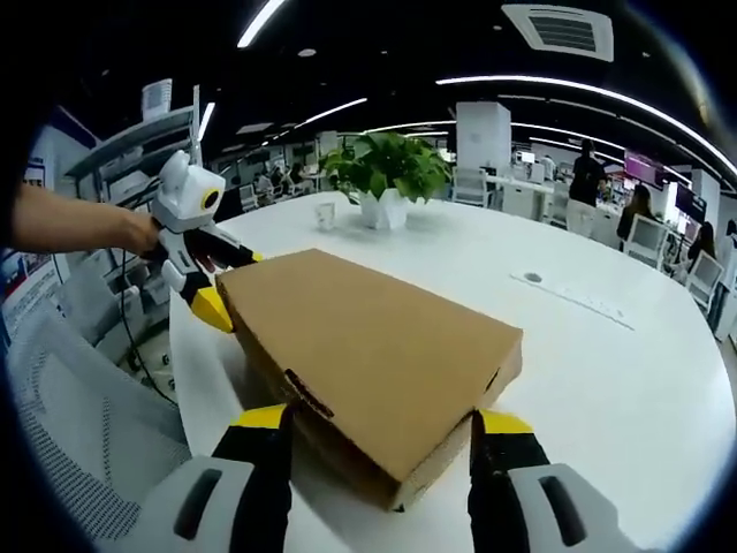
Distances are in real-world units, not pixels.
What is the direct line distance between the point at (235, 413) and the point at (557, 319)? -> 46 cm.
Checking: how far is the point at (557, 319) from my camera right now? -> 31 cm.
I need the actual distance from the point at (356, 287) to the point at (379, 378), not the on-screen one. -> 9 cm.
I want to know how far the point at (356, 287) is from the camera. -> 18 cm.
